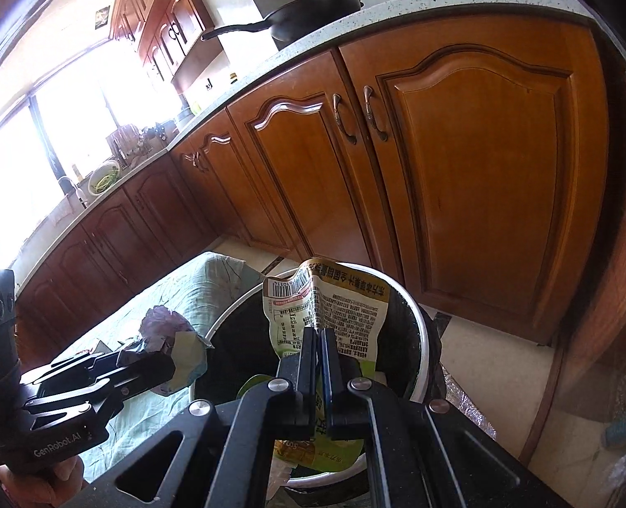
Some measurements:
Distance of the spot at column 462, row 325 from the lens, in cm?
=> 58.1 cm
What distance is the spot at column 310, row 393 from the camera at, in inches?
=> 3.0 in
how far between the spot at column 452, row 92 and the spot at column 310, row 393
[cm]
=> 41.0 cm
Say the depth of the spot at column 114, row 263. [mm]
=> 1169 mm
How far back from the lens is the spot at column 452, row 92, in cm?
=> 28.0 cm
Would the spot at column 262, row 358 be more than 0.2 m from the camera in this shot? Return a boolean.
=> true
